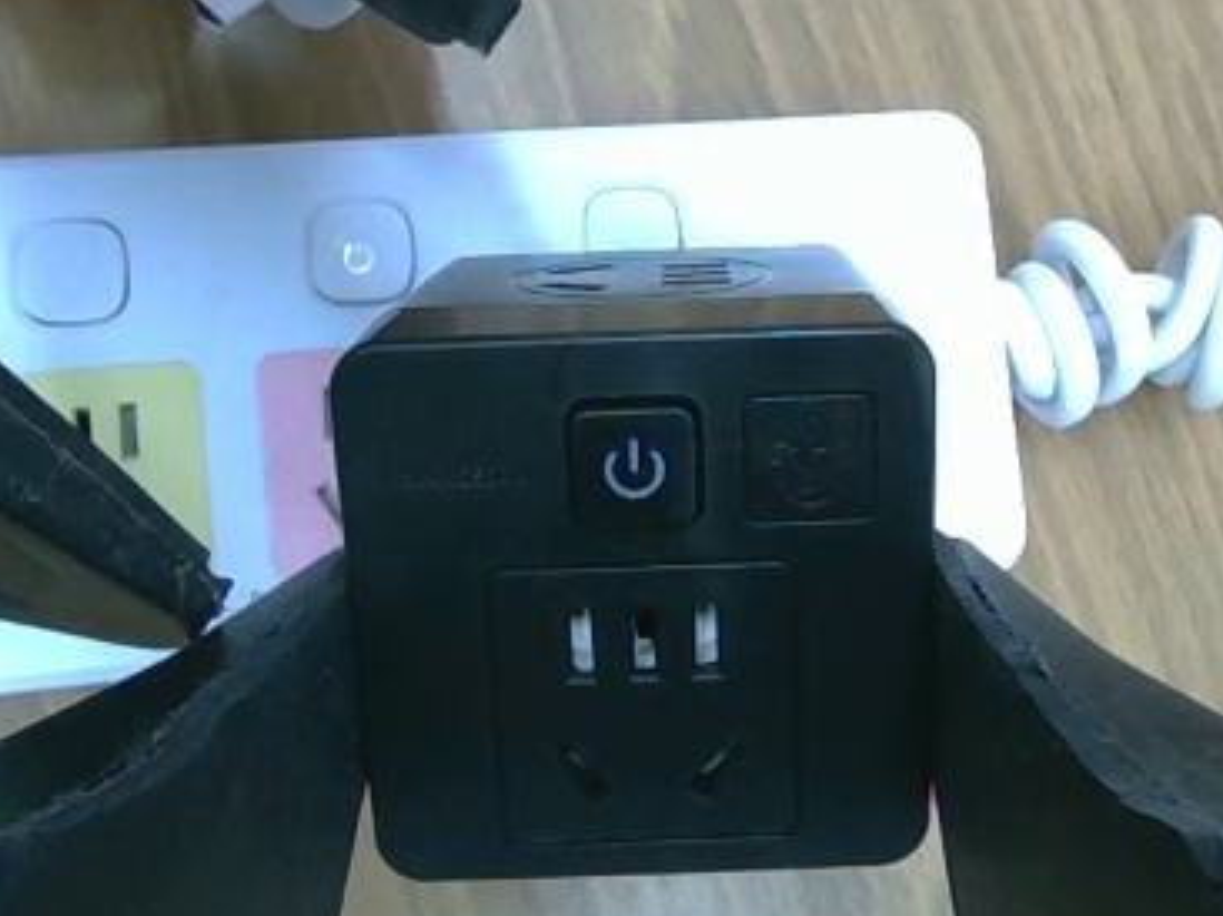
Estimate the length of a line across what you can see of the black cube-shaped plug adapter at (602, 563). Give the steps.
Actual size ≈ 5.7 cm
Endpoints: (347, 572), (932, 553)
Size in the image = sqrt((932 - 347)^2 + (572 - 553)^2) = 585 px
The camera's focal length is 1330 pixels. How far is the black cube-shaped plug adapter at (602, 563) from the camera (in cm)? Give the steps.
Depth = focal length * actual size / size in the image = 1330 * 5.7 / 585 = 13.0 cm
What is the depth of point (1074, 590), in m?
0.246
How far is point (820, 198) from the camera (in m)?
0.215
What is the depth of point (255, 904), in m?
0.107
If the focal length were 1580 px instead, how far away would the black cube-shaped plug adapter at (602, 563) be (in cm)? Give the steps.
Depth = focal length * actual size / size in the image = 1580 * 5.7 / 585 = 15.4 cm
